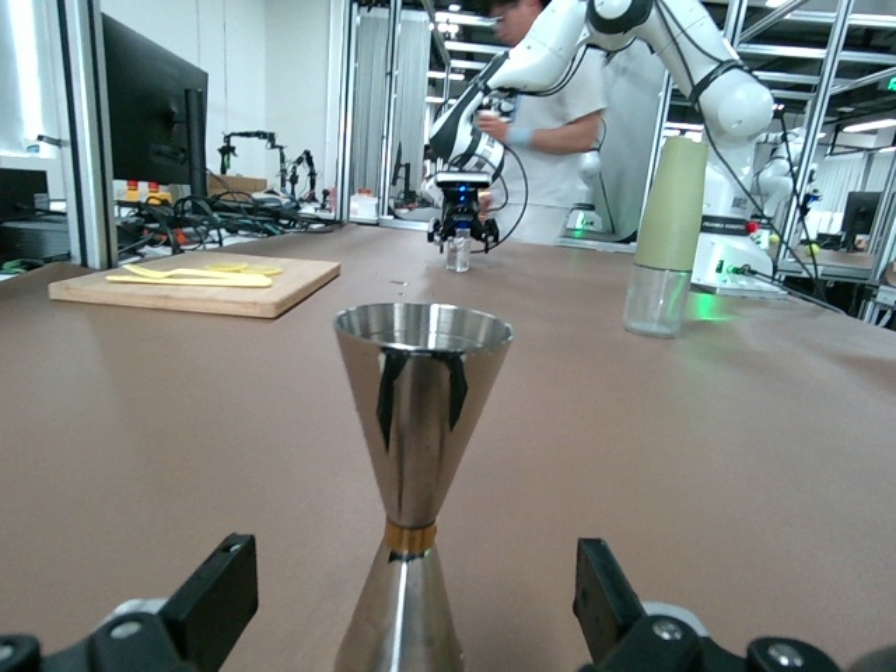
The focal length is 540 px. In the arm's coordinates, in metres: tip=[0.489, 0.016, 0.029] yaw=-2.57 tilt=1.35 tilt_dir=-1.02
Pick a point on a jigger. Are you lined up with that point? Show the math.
Jigger: at (422, 360)
Going straight down, the gripper lands at: (418, 546)
Error right in the picture ≈ -0.002 m
Error up in the picture ≈ -0.024 m, after correcting for the viewing angle (in raw pixels, the point is above the landing spot)
Picture right, in the arm's axes = (cos(yaw), sin(yaw)) = (cos(-2.57), sin(-2.57)) = (-0.841, -0.541)
Picture up, in the arm's axes = (-sin(yaw), cos(yaw)) = (0.541, -0.841)
Move = error right · picture right + error up · picture up = -0.002 · (-0.841, -0.541) + (-0.024) · (0.541, -0.841) = (-0.011, 0.021) m
Target = tip + move = (0.489, 0.016) + (-0.011, 0.021) = (0.478, 0.037) m
Length of the move = √((-0.011)² + 0.021²) = 0.024 m
Lined up (within 0.02 m)? 0.024 ≥ 0.02, so no
